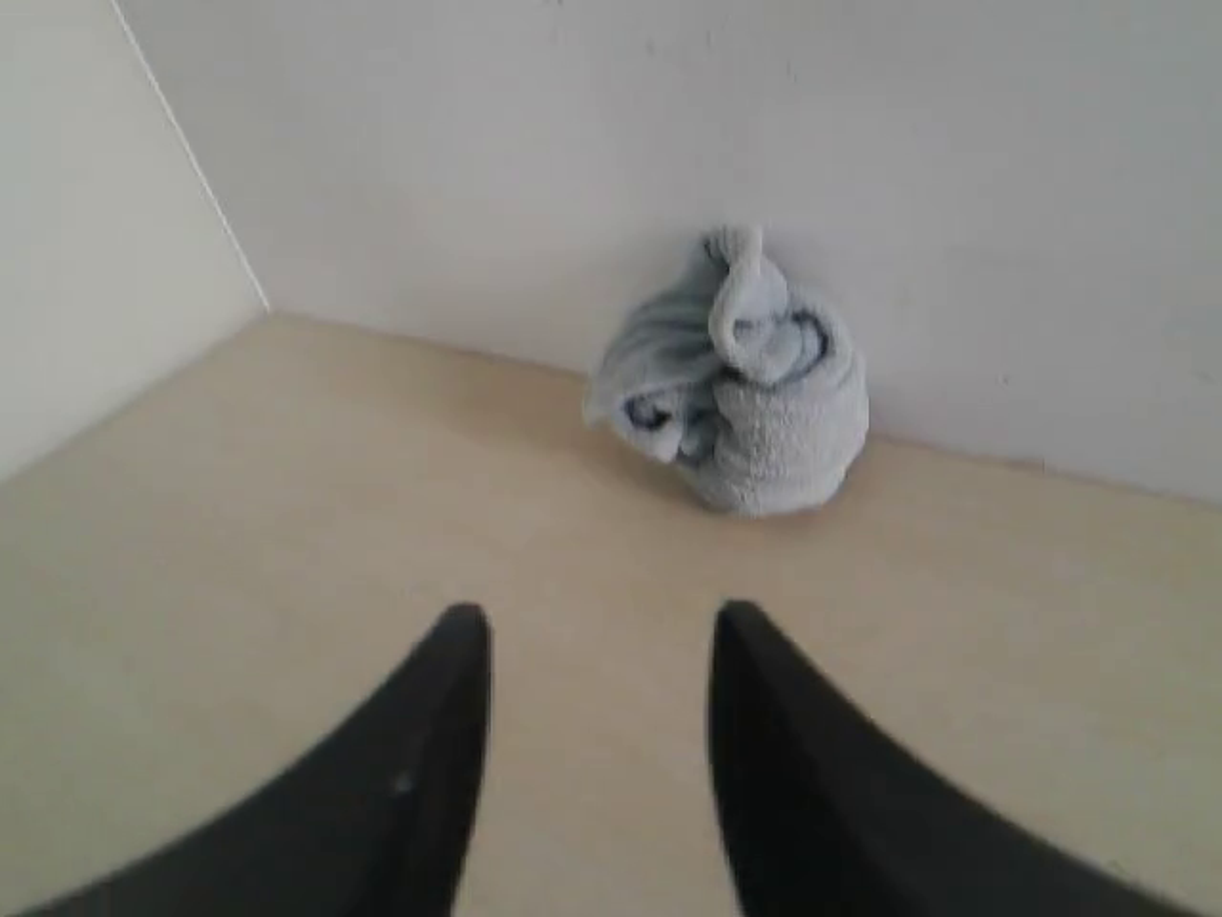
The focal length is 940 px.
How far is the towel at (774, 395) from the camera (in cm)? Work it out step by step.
True size ≈ 16.4 cm
Endpoints: (641, 304), (857, 451)
Size in the image = sqrt((857 - 641)^2 + (451 - 304)^2) = 261 px
Distance from the camera = focal length * true size / size in the image = 940 * 16.4 / 261 = 59.1 cm
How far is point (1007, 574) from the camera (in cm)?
51.9
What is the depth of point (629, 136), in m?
0.611
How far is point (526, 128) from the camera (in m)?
0.659
